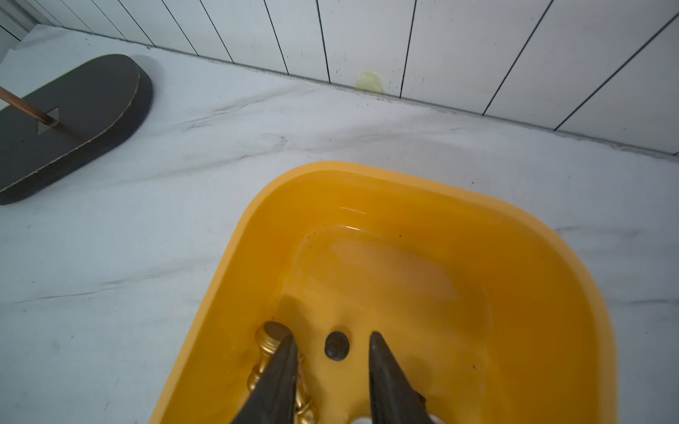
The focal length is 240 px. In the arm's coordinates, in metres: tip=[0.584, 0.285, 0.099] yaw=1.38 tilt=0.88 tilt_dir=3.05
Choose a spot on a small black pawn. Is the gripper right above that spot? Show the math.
Small black pawn: at (336, 345)
Where the gripper would land: (343, 338)
Offset right in the picture ≈ -0.004 m
Offset up in the picture ≈ -0.004 m
Picture right, in the arm's axes = (cos(yaw), sin(yaw)) = (cos(1.38), sin(1.38)) = (0.190, 0.982)
Picture up, in the arm's axes = (-sin(yaw), cos(yaw)) = (-0.982, 0.190)
Move = offset right · picture right + offset up · picture up = -0.004 · (0.190, 0.982) + (-0.004) · (-0.982, 0.190) = (0.003, -0.005) m
Target = tip + move = (0.584, 0.285) + (0.003, -0.005) = (0.587, 0.280) m
Length of the move = √(0.003² + (-0.005)²) = 0.006 m
Lined up (within 0.02 m)? 0.006 < 0.02, so yes
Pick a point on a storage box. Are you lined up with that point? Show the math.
Storage box: at (404, 194)
Where the gripper would land: (343, 338)
Offset right in the picture ≈ 0.038 m
Offset up in the picture ≈ 0.067 m
Picture right, in the arm's axes = (cos(yaw), sin(yaw)) = (cos(1.38), sin(1.38)) = (0.190, 0.982)
Picture up, in the arm's axes = (-sin(yaw), cos(yaw)) = (-0.982, 0.190)
Move = offset right · picture right + offset up · picture up = 0.038 · (0.190, 0.982) + 0.067 · (-0.982, 0.190) = (-0.059, 0.050) m
Target = tip + move = (0.584, 0.285) + (-0.059, 0.050) = (0.525, 0.335) m
Length of the move = √((-0.059)² + 0.050²) = 0.077 m
Lined up (within 0.02 m)? 0.077 ≥ 0.02, so no
